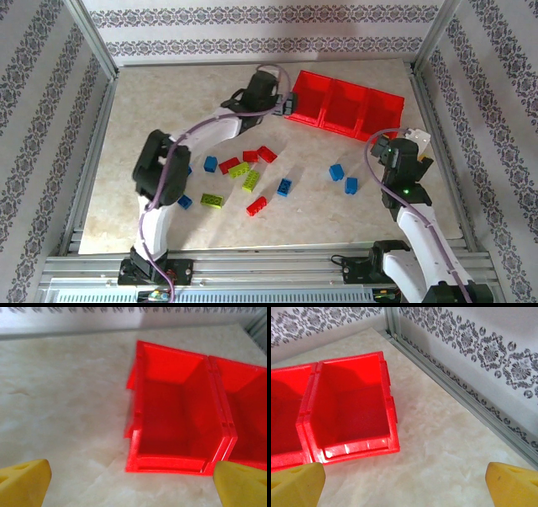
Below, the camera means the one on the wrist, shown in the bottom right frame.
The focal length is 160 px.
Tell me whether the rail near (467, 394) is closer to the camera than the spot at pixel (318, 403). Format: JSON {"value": false}
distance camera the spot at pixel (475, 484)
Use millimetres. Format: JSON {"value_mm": 227}
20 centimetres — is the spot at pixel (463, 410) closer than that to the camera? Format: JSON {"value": false}
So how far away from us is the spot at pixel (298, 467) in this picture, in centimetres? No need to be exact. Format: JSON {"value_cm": 8}
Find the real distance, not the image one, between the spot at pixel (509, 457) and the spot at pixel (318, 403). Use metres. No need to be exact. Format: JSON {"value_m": 0.30}
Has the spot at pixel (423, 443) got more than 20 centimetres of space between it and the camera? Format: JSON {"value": true}
